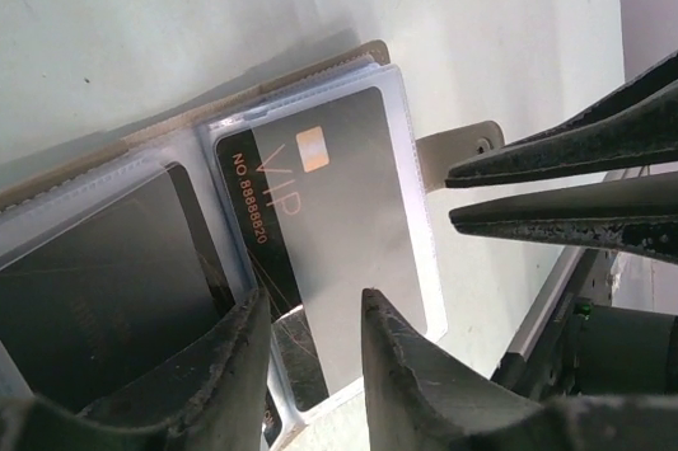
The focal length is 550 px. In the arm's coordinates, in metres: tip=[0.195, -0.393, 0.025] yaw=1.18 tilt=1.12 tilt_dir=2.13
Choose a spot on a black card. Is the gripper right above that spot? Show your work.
Black card: pixel (96, 278)
Spot straight below the gripper: (295, 298)
Gap right in the picture ~ -0.058 m
Gap up in the picture ~ 0.012 m
Picture right, in the arm's axes = (cos(yaw), sin(yaw)) = (cos(1.18), sin(1.18)) = (0.381, 0.925)
Picture up, in the arm's axes = (-sin(yaw), cos(yaw)) = (-0.925, 0.381)
Move = gap right * picture right + gap up * picture up = -0.058 * (0.381, 0.925) + 0.012 * (-0.925, 0.381) = (-0.033, -0.049) m
New position = tip + move = (0.195, -0.393) + (-0.033, -0.049) = (0.162, -0.442) m
Distance to move = sqrt((-0.033)**2 + (-0.049)**2) = 0.059 m
Lined up (within 0.02 m)? 0.059 >= 0.02, so no
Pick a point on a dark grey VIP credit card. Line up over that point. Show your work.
Dark grey VIP credit card: pixel (350, 201)
Spot straight below the gripper: (295, 298)
Gap right in the picture ~ 0.019 m
Gap up in the picture ~ 0.027 m
Picture right, in the arm's axes = (cos(yaw), sin(yaw)) = (cos(1.18), sin(1.18)) = (0.381, 0.925)
Picture up, in the arm's axes = (-sin(yaw), cos(yaw)) = (-0.925, 0.381)
Move = gap right * picture right + gap up * picture up = 0.019 * (0.381, 0.925) + 0.027 * (-0.925, 0.381) = (-0.018, 0.028) m
New position = tip + move = (0.195, -0.393) + (-0.018, 0.028) = (0.177, -0.365) m
Distance to move = sqrt((-0.018)**2 + 0.028**2) = 0.033 m
Lined up already (within 0.02 m)? 0.033 >= 0.02, so no
